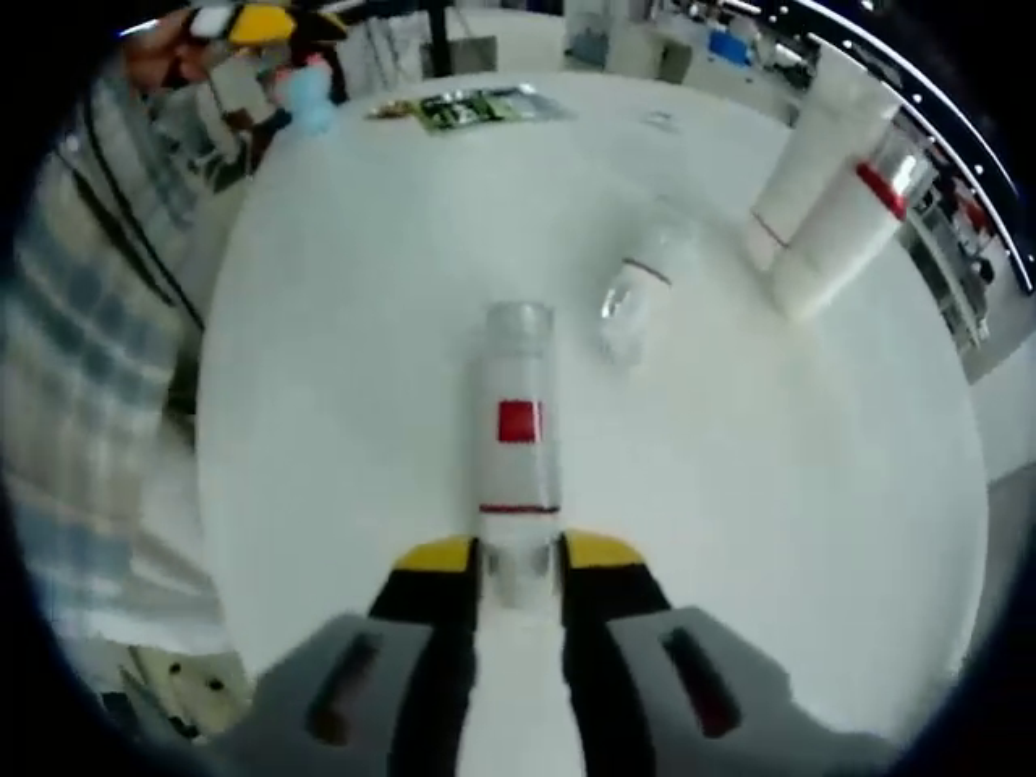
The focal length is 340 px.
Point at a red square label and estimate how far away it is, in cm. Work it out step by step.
Pixel: (520, 413)
Opposite edges: (519, 400), (519, 442)
Apparent size = 442 - 400 = 42 px
True size ~ 1.5 cm
Distance from the camera = focal length * true size / apparent size = 340 * 1.5 / 42 = 12.1 cm
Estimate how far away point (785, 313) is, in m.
0.179
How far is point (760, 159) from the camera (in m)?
0.303
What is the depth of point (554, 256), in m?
0.186
